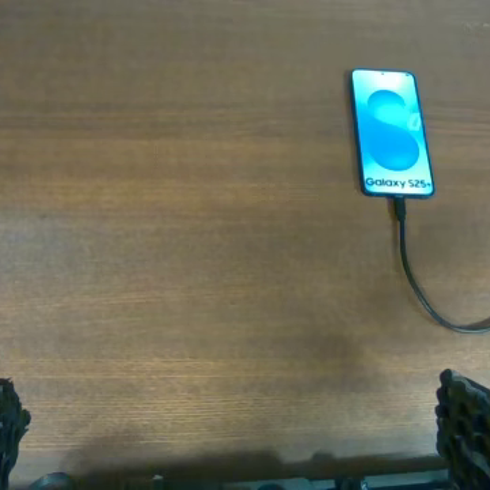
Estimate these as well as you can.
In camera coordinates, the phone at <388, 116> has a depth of 478mm.
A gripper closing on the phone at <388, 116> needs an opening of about 76mm.
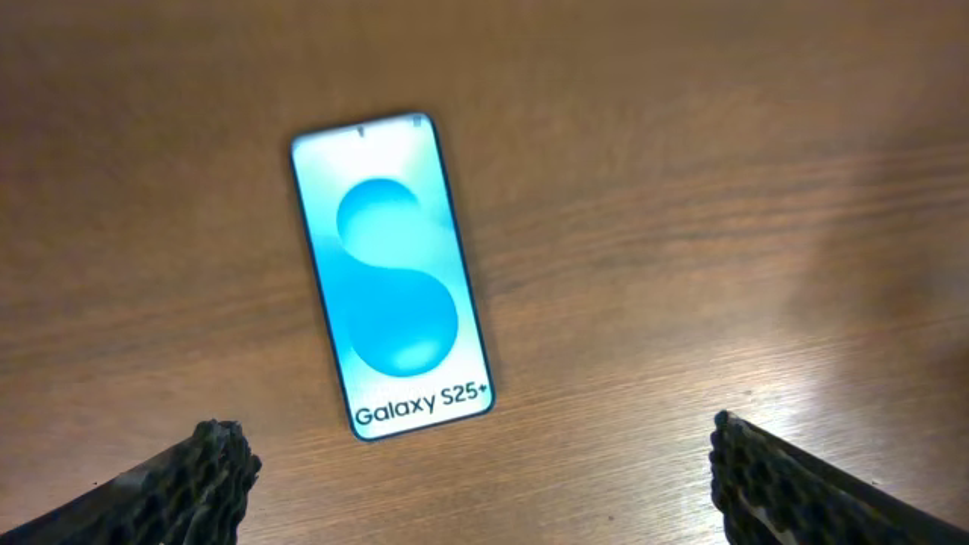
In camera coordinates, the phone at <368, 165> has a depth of 249mm.
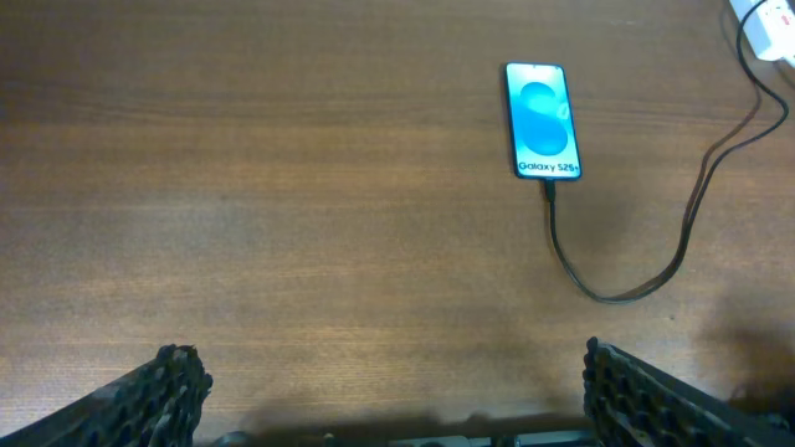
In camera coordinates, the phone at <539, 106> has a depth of 478mm.
